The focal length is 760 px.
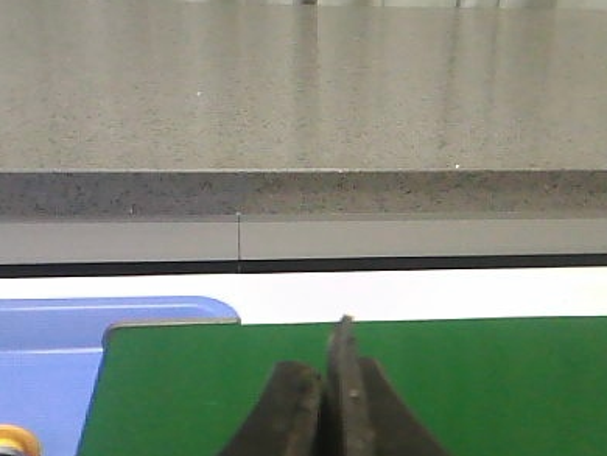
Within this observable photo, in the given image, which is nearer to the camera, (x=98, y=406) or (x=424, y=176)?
(x=98, y=406)

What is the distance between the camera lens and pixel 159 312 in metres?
0.54

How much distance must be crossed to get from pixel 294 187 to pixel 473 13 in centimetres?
63.9

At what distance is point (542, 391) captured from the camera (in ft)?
1.34

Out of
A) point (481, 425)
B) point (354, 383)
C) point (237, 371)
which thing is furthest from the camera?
point (237, 371)

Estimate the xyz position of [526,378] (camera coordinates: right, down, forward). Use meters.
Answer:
(0.123, 0.083, 0.416)

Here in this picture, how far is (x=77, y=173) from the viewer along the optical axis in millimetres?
586

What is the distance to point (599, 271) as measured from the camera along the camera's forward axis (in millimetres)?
659

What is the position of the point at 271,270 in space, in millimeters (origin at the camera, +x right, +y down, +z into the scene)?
(-27, 36, 650)

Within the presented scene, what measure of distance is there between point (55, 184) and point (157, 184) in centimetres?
7.7

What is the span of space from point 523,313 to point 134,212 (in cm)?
31.8

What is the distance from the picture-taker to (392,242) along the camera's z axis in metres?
0.65

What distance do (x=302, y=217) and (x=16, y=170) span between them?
0.22m

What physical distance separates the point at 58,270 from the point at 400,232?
28.5cm

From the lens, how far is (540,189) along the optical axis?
24.59 inches

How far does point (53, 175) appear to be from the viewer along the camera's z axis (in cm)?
58.6

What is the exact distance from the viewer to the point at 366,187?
61.2 centimetres

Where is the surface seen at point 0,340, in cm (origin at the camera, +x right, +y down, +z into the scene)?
(-20.8, 7.7, 53.4)

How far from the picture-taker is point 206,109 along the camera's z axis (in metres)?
0.71

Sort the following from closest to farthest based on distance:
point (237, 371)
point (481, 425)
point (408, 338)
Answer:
point (481, 425) < point (237, 371) < point (408, 338)

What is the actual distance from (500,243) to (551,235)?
45 mm

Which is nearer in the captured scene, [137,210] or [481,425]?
[481,425]

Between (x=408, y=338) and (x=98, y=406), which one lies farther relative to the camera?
(x=408, y=338)
